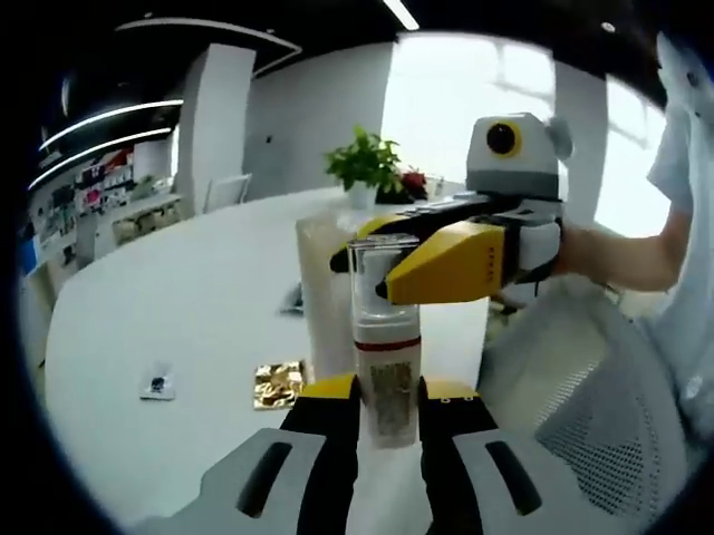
(1) Pixel x=194, y=280 and pixel x=222, y=156: which of them is farther from the lens?
Solution: pixel x=222, y=156
(2) From the camera's point of view, is pixel x=396, y=136 or pixel x=374, y=275 farther away?
Solution: pixel x=396, y=136
(3) I want to know how far pixel x=289, y=191 is from the camera. Use cm.
Solution: 264 centimeters
(4) Compute the norm of the vector from pixel x=222, y=156 to pixel x=374, y=275. Use cm.
Solution: 285 centimeters
